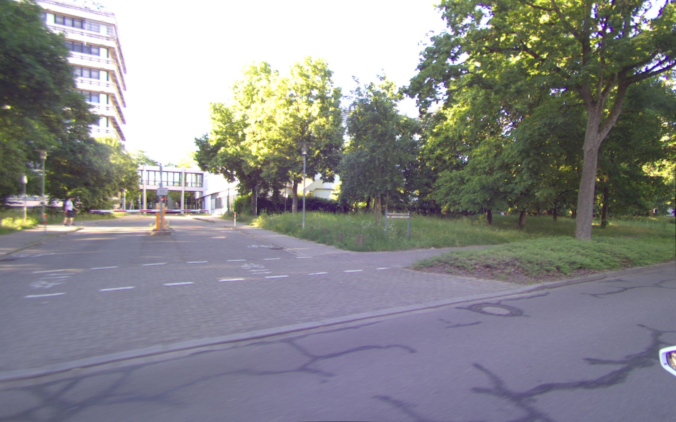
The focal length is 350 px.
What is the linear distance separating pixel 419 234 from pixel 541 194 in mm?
8610

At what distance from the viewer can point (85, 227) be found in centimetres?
1861

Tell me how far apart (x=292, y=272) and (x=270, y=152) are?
1713 cm

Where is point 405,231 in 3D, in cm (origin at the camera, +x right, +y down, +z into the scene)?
(279, 76, 1486)

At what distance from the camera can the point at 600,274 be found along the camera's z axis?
29.2ft

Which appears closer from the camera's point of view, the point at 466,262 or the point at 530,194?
the point at 466,262

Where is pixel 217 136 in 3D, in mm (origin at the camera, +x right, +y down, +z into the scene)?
(-9676, -5799, 27276)

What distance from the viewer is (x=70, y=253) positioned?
9557 millimetres

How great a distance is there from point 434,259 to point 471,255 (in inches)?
36.0

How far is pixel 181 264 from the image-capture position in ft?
26.8

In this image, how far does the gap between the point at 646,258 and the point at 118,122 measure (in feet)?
273

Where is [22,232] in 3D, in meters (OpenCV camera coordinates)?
(-13.29, 0.75, 14.49)

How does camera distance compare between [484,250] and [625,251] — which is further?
[625,251]

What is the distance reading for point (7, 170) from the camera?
2235 centimetres

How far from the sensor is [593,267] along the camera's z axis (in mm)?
9411

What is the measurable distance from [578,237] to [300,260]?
8795mm

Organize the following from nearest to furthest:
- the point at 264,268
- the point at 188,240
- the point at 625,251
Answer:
the point at 264,268 → the point at 625,251 → the point at 188,240

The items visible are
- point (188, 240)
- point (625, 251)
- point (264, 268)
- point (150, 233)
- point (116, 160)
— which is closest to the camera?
point (264, 268)

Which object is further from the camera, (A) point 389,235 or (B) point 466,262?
(A) point 389,235

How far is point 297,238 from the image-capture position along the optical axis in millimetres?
14209

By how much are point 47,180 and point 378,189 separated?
30.1 meters

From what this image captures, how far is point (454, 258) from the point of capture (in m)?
8.81

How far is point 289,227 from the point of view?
17.3 m
